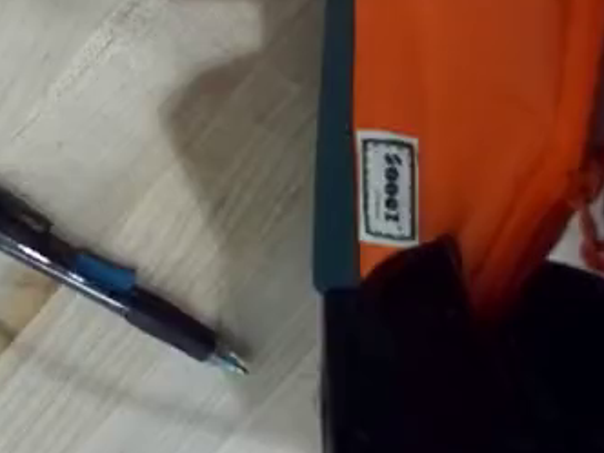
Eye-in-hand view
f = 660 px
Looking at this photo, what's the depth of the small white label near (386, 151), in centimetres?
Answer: 20.8 centimetres
